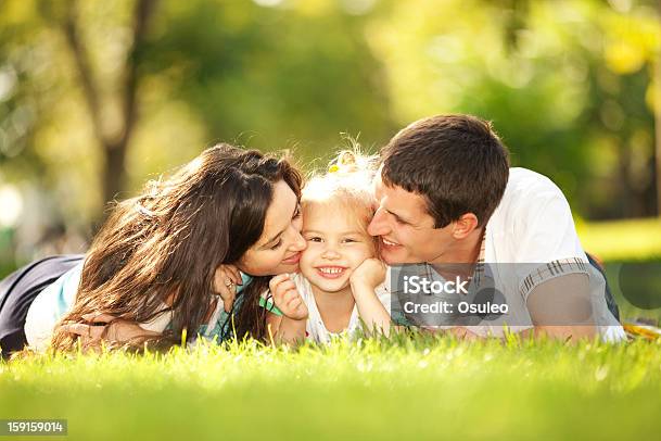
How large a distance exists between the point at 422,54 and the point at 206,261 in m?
24.2

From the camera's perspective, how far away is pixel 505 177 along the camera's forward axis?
459cm

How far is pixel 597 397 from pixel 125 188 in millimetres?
20599

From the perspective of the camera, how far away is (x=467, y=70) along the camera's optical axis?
918 inches

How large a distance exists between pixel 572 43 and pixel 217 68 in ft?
49.9

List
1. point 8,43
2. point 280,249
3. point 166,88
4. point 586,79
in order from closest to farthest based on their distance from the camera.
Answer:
1. point 280,249
2. point 8,43
3. point 166,88
4. point 586,79

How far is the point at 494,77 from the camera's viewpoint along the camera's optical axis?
22591 mm

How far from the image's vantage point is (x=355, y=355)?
3480 mm

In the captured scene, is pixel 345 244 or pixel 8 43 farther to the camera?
pixel 8 43

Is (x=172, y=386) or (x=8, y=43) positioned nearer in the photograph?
(x=172, y=386)

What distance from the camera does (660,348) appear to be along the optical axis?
12.2ft

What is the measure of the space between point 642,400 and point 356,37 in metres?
36.8

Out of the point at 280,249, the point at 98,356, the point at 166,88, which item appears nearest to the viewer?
the point at 98,356

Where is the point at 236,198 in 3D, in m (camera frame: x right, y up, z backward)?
(-0.50, 0.12, -4.72)

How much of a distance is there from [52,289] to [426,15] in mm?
23738

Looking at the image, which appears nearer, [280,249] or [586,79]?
[280,249]

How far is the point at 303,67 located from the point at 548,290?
29835 millimetres

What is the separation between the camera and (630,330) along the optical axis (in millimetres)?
5003

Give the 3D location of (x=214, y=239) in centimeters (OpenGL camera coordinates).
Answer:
(-61, -10, -465)

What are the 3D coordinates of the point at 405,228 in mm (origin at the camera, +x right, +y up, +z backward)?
(389, -42, -4613)

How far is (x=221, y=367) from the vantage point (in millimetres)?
3383

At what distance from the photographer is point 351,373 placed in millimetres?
3148

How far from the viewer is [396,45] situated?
3103 cm
